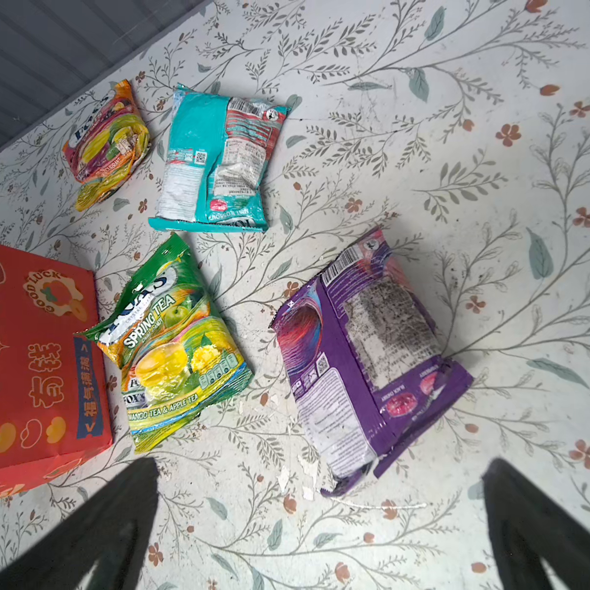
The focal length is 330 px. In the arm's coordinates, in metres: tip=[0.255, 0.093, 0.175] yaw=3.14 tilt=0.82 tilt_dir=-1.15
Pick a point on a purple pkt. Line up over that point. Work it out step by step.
Purple pkt: pixel (375, 384)
Where the gripper would land: (402, 430)
Error right in the picture ≈ -0.014 m
Error up in the picture ≈ 0.025 m
Picture right, in the arm's axes = (cos(yaw), sin(yaw)) = (cos(3.14), sin(3.14)) = (-1.000, 0.002)
Picture up, in the arm's axes = (-sin(yaw), cos(yaw)) = (-0.002, -1.000)
Move = error right * picture right + error up * picture up = -0.014 * (-1.000, 0.002) + 0.025 * (-0.002, -1.000) = (0.014, -0.025) m
Target = tip + move = (0.255, 0.093) + (0.014, -0.025) = (0.269, 0.068) m
Length of the move = sqrt(0.014^2 + (-0.025)^2) = 0.029 m
Lined up already (within 0.02 m)? 0.029 >= 0.02, so no
